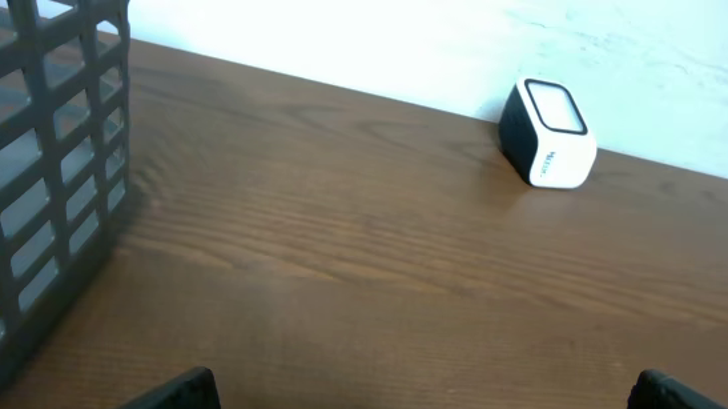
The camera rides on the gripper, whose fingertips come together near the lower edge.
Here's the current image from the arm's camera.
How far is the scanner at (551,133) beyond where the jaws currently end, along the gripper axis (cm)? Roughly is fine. Still 40 centimeters.
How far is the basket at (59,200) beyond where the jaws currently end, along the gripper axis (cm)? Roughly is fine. Still 10 centimeters.
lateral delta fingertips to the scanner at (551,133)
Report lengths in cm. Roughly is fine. Close to 14 centimeters right.
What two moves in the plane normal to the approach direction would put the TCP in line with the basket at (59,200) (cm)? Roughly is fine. 16 centimeters left and 1 centimeter up to line up with the basket at (59,200).
